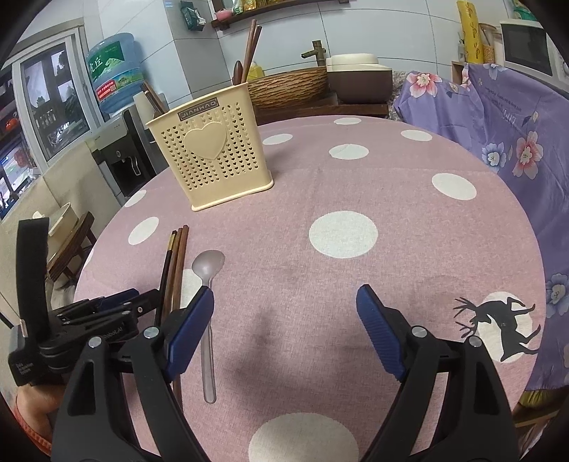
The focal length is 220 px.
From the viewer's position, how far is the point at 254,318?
0.169 m

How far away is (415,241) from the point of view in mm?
188

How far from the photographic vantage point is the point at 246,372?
135mm

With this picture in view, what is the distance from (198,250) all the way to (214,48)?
1.228 metres

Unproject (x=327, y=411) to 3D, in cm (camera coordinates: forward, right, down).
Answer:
(10.3, 2.7, 11.8)

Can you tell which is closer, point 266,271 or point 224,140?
point 266,271

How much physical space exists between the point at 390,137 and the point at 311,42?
0.898 meters

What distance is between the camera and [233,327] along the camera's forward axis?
0.545 ft

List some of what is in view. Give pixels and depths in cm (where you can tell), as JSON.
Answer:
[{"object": "holder", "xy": [210, 149], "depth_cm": 26.0}, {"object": "water dispenser", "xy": [117, 160]}, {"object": "spoon", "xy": [208, 270], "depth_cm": 22.1}]

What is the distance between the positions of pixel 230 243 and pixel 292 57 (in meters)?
1.143

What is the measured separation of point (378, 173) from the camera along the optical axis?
28.7 centimetres

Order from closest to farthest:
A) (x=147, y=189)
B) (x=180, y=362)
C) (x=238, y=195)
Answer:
(x=180, y=362) < (x=238, y=195) < (x=147, y=189)

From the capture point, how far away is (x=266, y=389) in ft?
0.402

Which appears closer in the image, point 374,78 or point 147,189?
point 147,189

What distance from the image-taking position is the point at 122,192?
91.7 cm

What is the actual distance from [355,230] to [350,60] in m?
0.625

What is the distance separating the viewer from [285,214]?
0.263 m

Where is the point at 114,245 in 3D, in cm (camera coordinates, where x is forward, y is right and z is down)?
(31.3, -31.6, 2.9)
